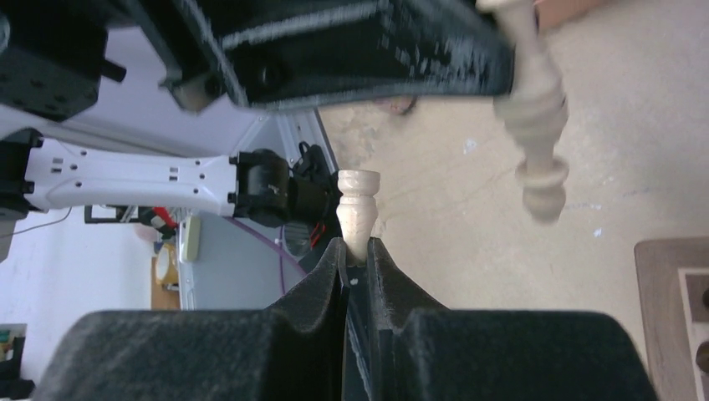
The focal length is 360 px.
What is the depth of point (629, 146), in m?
0.288
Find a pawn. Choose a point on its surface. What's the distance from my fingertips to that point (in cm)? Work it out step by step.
Where the fingertips would meet: pixel (357, 243), depth ≈ 15.0 cm
Pawn: pixel (358, 181), depth ≈ 15.1 cm
Ahead = object depth - fingertip depth = 15.1 - 15.0 = 0.1 cm
Right of the fingertips ≈ 0.0 cm
Down from the fingertips ≈ -2.5 cm
Distance = √(ahead² + right² + down²) = √(0.1² + 0.0² + (-2.5)²) = 2.5 cm
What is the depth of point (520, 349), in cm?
3.2
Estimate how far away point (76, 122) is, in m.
0.605
